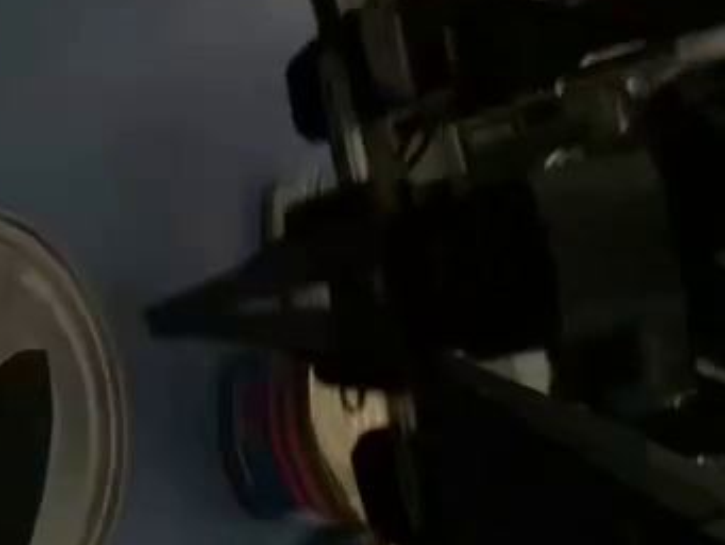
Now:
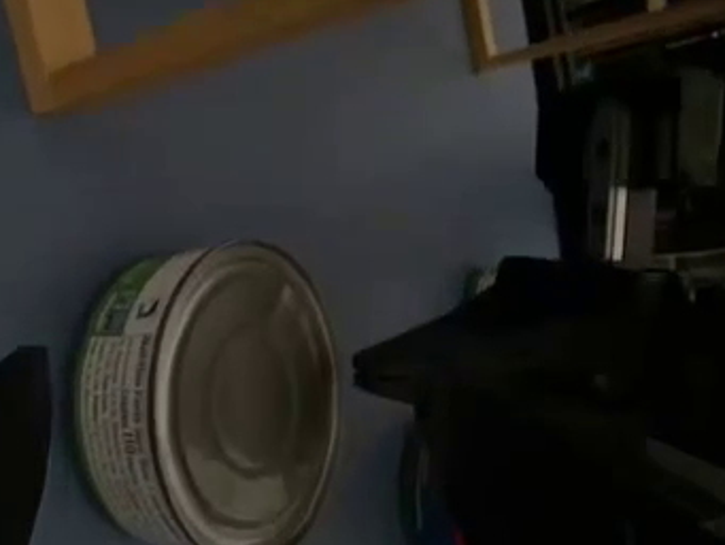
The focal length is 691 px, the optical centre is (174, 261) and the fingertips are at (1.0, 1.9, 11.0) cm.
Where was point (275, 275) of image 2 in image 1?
[3, 249]
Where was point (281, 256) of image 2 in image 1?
[1, 220]
